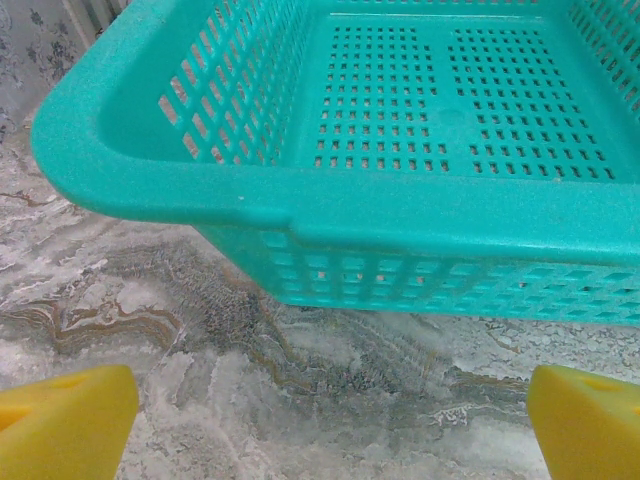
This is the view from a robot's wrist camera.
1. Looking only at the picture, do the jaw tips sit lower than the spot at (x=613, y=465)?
No.
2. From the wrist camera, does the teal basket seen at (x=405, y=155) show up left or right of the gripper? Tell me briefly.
Right, judging by the image.
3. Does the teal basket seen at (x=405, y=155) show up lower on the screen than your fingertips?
No.
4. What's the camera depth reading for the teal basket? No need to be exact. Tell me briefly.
228 millimetres or so.
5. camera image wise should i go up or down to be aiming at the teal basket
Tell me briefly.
Up, in the camera frame.
